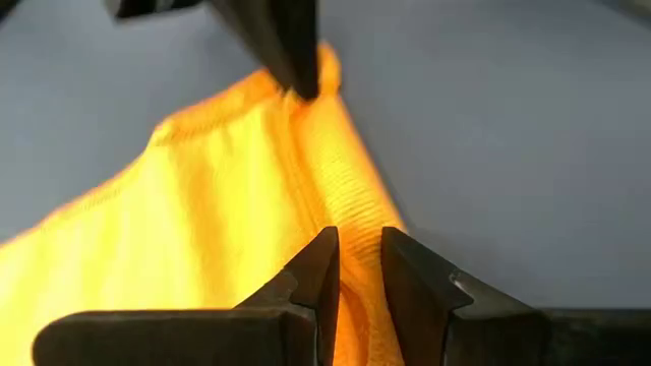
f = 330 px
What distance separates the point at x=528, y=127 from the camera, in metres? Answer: The estimated depth of the point at x=528, y=127 from the camera is 0.119 metres.
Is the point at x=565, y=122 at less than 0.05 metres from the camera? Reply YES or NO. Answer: NO
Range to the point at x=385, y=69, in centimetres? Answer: In camera coordinates, the point at x=385, y=69 has a depth of 15.3 centimetres.
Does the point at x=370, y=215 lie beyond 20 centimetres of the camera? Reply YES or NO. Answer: NO
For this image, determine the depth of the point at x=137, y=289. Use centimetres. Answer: The point at x=137, y=289 is at a depth of 15.8 centimetres.
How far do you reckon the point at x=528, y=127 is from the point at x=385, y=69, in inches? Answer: The straight-line distance between the point at x=528, y=127 and the point at x=385, y=69 is 2.6 inches.
